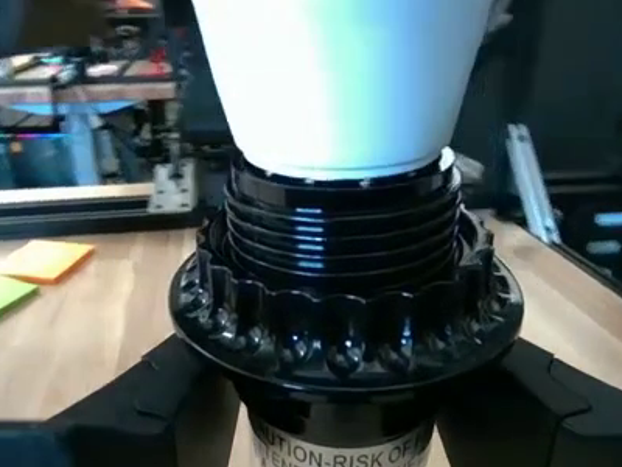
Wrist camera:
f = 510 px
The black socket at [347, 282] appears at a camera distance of 0.07 m.
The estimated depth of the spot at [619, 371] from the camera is 0.38 m.
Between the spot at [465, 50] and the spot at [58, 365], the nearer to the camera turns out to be the spot at [465, 50].
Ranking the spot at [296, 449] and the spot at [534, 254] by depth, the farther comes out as the spot at [534, 254].
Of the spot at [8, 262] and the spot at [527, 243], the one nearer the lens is the spot at [8, 262].
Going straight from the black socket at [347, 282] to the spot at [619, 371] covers 0.40 m.
